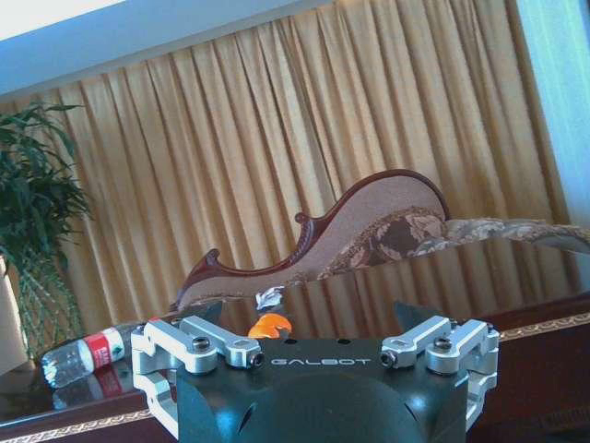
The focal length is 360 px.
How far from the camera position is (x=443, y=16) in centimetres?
251.7

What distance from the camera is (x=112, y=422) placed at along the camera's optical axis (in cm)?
51.0

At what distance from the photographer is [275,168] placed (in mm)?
2621

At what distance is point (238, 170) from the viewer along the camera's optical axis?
2642mm

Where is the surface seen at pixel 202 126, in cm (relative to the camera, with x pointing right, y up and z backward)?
(-64.9, 71.0, -265.3)

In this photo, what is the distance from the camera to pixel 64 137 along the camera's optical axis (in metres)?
2.287

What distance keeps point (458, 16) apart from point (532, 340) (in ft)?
9.002

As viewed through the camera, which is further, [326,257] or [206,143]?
[206,143]

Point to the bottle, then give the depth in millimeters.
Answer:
(88, 354), 619 millimeters

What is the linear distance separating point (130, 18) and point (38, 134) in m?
1.201

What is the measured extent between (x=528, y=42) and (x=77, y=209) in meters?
2.947

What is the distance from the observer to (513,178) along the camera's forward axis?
2550mm

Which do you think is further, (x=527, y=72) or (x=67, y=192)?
(x=527, y=72)

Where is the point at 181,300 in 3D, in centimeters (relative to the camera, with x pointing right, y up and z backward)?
(-64.5, -45.5, -212.0)

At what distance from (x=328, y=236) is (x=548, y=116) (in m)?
1.441

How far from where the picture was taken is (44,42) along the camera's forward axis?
2.048 m

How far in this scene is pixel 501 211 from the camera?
8.029 feet
